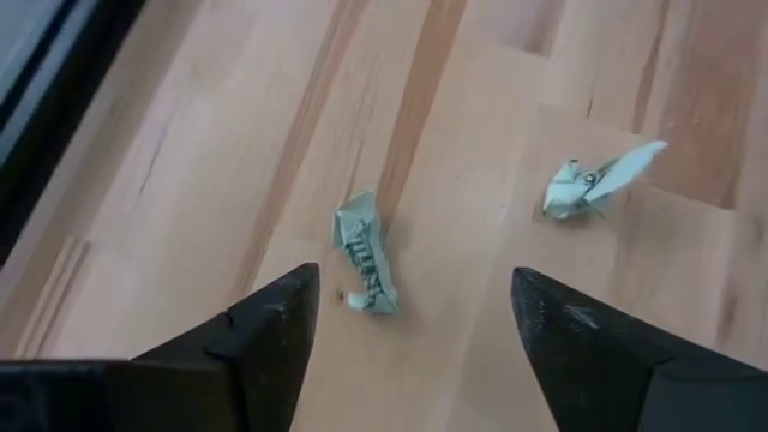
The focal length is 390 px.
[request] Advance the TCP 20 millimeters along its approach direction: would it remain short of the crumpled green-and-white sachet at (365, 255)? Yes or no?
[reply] yes
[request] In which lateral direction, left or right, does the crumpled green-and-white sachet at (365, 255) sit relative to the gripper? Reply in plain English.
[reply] For alignment with the crumpled green-and-white sachet at (365, 255), the direction of travel is left.
